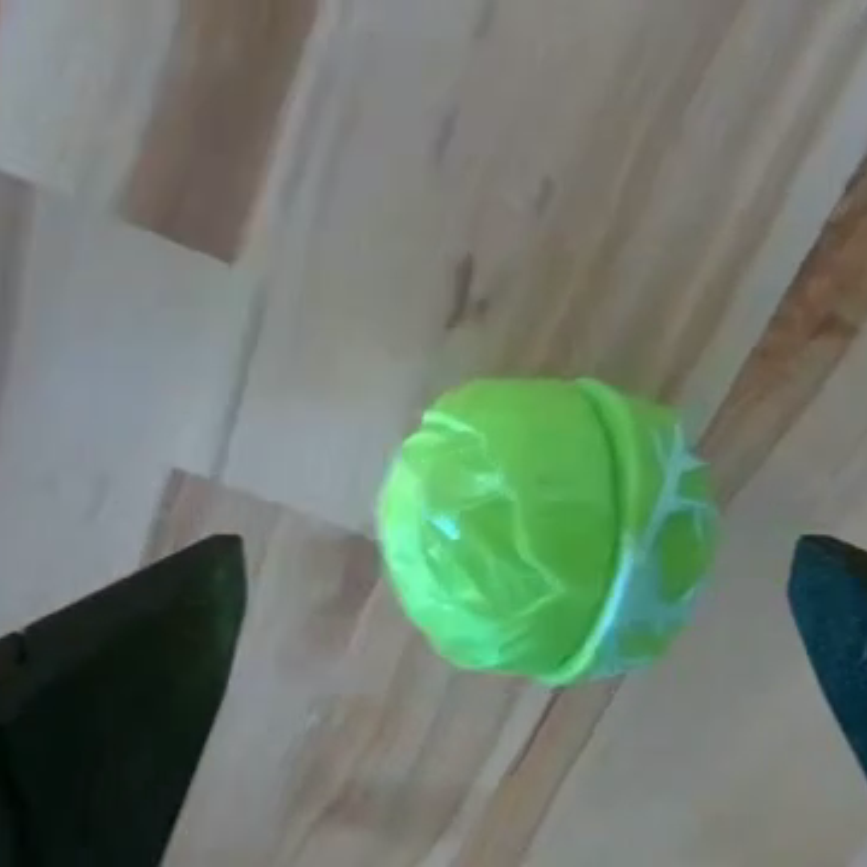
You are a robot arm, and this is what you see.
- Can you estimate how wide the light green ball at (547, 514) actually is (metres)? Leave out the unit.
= 0.050
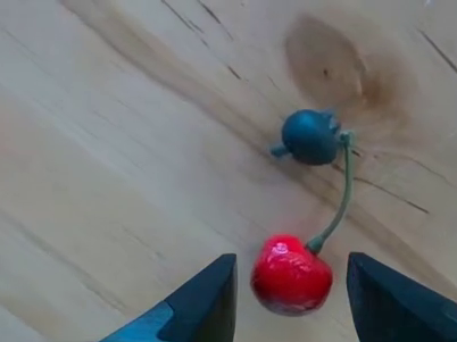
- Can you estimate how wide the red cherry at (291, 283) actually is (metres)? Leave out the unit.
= 0.021
